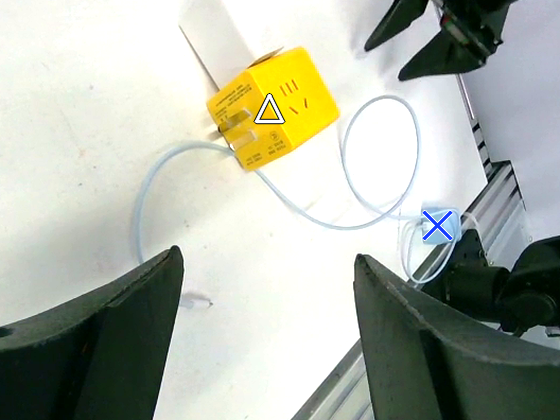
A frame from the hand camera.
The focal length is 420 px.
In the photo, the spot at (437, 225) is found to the right of the gripper.
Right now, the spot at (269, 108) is 142 millimeters from the gripper tips.
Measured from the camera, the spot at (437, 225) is 476 millimeters away.
